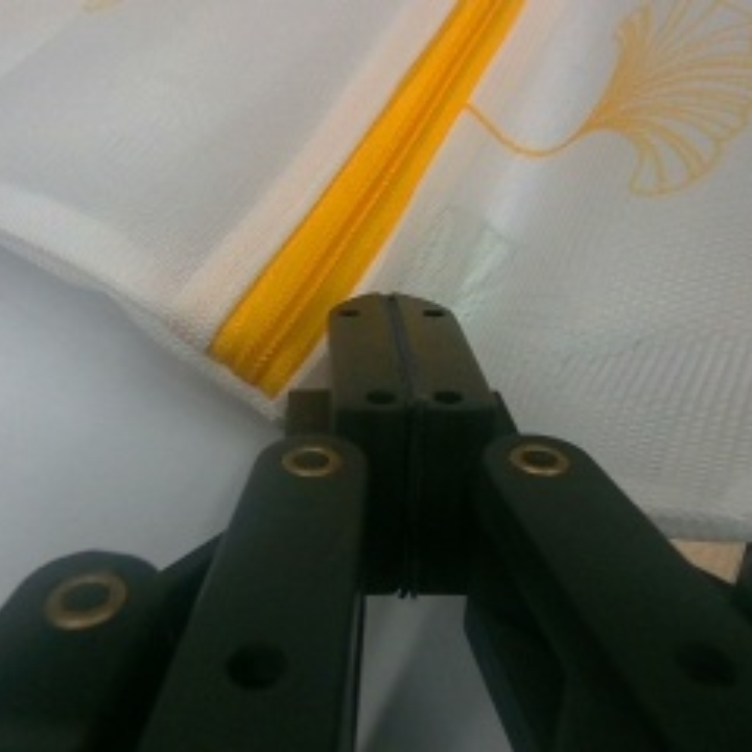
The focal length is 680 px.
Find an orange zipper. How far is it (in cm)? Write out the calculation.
Position in the image: (368, 195)
Opposite edges: (344, 163), (406, 206)
Apparent span = √((406 − 344)² + (206 − 163)²) = 75 px
Real span ≈ 1.4 cm
Distance from the camera = focal length × real span / apparent span = 680 × 1.4 / 75 = 12.7 cm
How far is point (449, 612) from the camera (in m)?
0.09
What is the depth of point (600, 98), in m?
0.14
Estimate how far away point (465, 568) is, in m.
0.08
